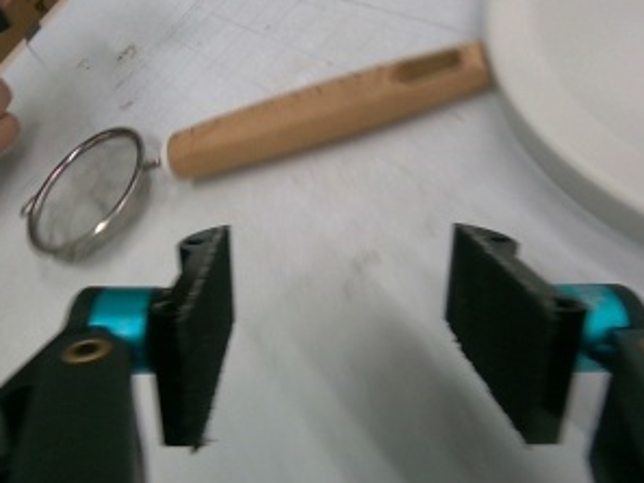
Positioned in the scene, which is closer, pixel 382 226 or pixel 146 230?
pixel 382 226

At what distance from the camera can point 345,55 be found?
0.19 metres

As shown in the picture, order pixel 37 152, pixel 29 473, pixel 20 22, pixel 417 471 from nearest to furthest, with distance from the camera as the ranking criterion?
pixel 29 473
pixel 417 471
pixel 37 152
pixel 20 22

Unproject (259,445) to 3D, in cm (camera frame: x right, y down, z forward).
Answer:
(-1.8, 5.7, 13.1)

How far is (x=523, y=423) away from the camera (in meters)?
0.07

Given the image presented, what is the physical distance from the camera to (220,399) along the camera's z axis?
0.14 meters

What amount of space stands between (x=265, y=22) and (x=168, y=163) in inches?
3.80

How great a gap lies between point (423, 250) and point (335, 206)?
0.04m

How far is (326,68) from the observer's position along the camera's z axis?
0.20m

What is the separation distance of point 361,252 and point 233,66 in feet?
0.44

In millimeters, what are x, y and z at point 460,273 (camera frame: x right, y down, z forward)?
(27, 6, 93)

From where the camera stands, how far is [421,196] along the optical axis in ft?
0.48

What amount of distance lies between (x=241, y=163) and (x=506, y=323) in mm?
127

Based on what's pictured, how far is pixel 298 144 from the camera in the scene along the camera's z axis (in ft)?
0.56

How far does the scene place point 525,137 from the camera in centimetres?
13.3

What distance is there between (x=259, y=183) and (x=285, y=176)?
0.037 ft

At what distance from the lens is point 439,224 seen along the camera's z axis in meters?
0.14

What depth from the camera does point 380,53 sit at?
185 millimetres

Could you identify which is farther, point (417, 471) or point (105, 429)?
point (417, 471)

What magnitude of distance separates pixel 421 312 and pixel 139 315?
0.08m

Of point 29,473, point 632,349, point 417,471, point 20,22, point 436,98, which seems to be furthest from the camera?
point 20,22

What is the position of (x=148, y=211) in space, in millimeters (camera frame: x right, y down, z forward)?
(-77, -13, 205)

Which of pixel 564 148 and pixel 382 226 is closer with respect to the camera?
pixel 564 148
